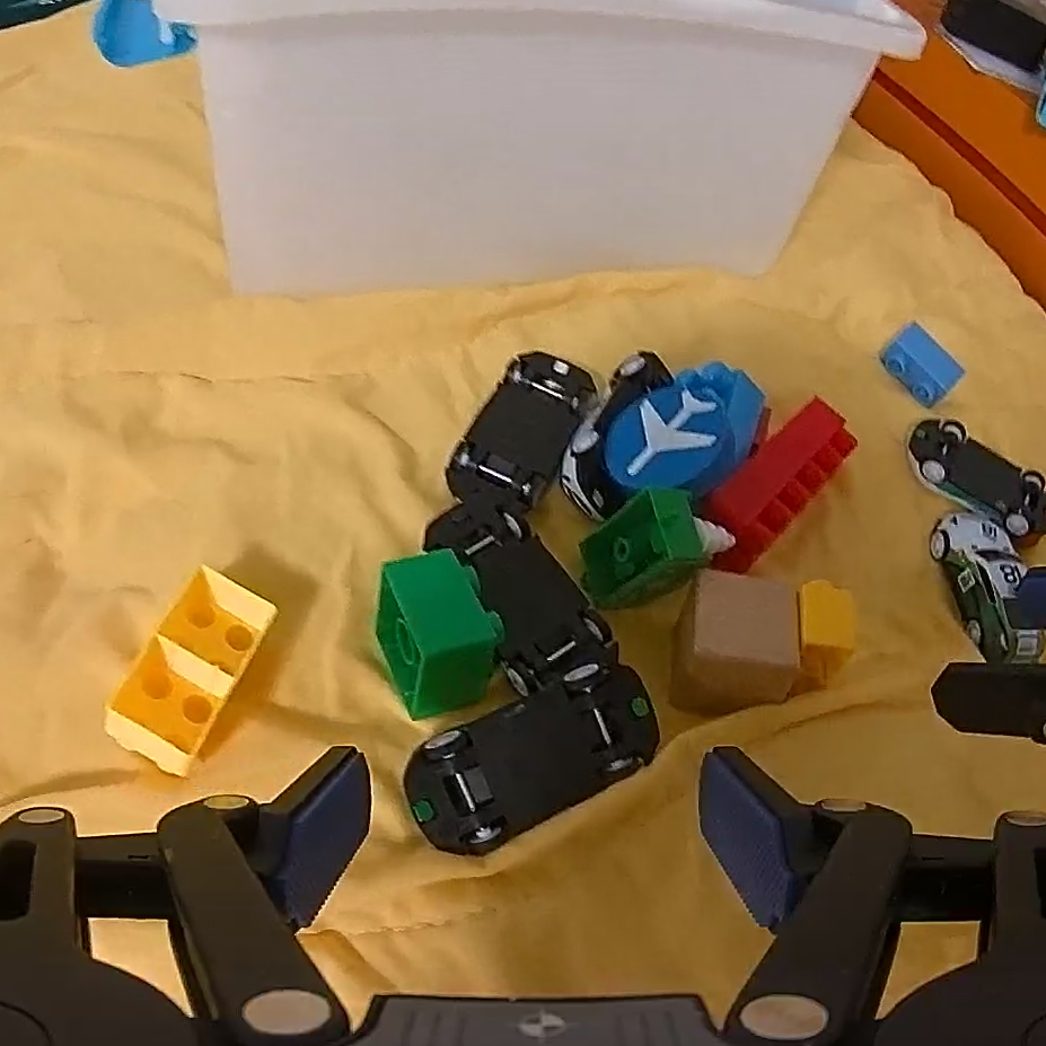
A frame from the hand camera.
Would you need to add to the yellow cloth seen at (10, 405)'s x-coordinate to reach the centre's x?
A. no
B. yes
B.
Measuring x from the photo's centre, increasing to the left, is the yellow cloth seen at (10, 405)'s horizontal error negative or positive?
A. negative
B. positive
B.
Which side of the image centre has room free of the brown cube seen at (737, 625), left or right?
A. right
B. left
B.
